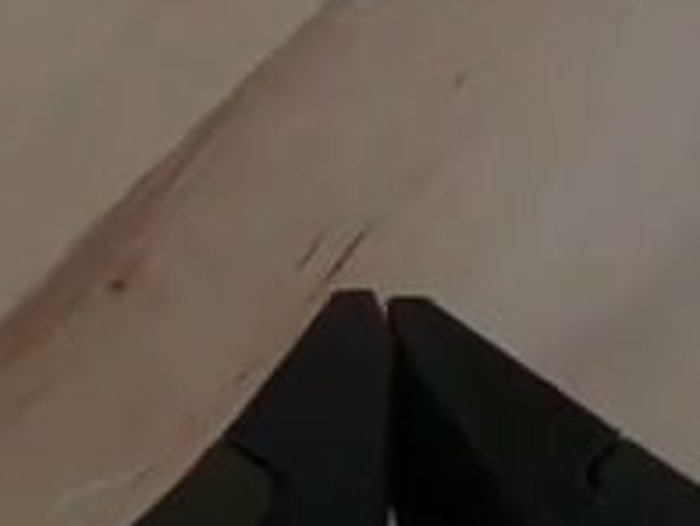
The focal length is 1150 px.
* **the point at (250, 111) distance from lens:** 18.7 cm
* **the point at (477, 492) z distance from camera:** 7.5 cm
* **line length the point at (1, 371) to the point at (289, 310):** 4.8 cm
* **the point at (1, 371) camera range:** 18.6 cm
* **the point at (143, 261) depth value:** 18.7 cm
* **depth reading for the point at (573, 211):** 18.8 cm
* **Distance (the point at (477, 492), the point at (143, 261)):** 12.0 cm
